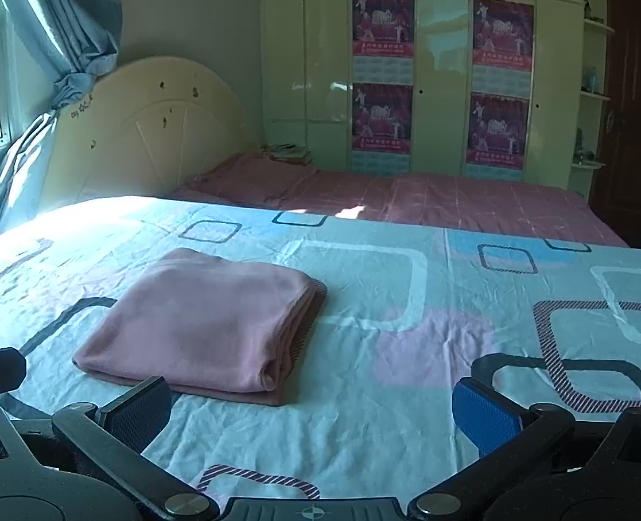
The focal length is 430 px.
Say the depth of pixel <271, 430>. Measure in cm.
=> 38.1 cm
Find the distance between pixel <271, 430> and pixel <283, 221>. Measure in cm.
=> 53.4 cm
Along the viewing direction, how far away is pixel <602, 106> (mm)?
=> 2525 mm
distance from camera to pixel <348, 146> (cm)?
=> 271.6 cm
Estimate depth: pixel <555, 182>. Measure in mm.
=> 2474 mm
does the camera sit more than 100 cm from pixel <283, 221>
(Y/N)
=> N
